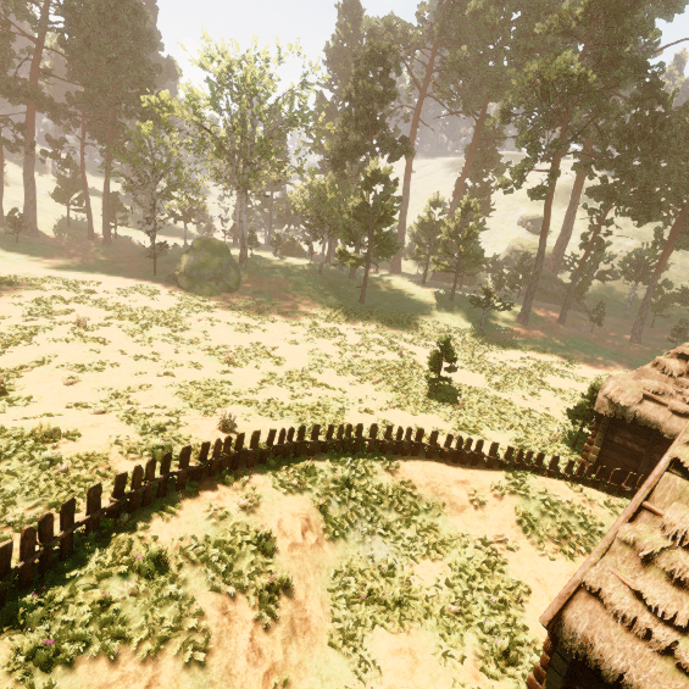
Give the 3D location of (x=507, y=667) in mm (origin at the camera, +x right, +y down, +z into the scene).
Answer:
(4037, 7929, 9688)

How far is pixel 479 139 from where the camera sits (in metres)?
53.1

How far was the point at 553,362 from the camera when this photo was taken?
104 ft

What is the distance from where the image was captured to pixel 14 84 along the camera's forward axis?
4143cm

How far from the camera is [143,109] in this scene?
43.1 metres

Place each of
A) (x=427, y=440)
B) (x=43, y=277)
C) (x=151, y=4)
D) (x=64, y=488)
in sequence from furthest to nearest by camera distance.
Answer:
1. (x=151, y=4)
2. (x=43, y=277)
3. (x=427, y=440)
4. (x=64, y=488)

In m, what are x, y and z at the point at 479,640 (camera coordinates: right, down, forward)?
(3.52, 7.65, 10.21)

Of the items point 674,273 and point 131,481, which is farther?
point 674,273

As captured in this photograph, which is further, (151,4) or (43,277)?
(151,4)

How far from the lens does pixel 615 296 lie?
58.6 m

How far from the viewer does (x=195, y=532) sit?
33.2 feet

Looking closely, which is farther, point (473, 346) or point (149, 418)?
point (473, 346)

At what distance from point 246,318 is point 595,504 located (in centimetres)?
2653

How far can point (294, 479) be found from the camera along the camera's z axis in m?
13.4

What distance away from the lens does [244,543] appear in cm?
1045

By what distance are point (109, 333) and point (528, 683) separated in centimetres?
2455

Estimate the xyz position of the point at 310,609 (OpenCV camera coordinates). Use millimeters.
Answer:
(-840, 6673, 10123)

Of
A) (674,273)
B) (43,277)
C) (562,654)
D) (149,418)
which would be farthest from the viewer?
(674,273)

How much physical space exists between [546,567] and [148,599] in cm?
1189

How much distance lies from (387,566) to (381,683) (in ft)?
10.4

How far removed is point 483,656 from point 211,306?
29.9 meters

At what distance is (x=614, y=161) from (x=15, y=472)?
4872cm

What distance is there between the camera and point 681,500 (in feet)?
24.5
